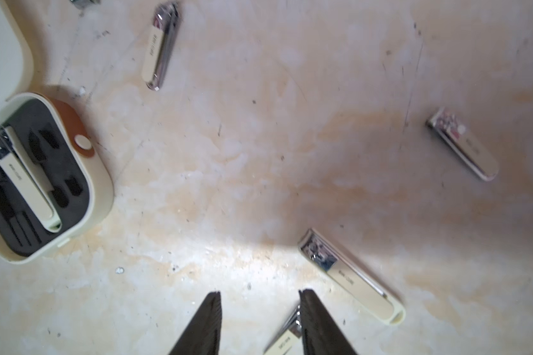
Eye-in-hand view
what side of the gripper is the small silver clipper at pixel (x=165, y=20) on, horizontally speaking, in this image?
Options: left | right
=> left
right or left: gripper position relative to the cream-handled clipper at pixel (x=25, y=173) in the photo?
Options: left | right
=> right
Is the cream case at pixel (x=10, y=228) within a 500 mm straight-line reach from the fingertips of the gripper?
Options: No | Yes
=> Yes
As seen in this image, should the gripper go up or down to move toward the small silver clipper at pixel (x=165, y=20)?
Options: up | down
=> up
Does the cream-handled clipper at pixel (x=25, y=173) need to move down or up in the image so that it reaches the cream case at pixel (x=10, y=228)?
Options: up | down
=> down
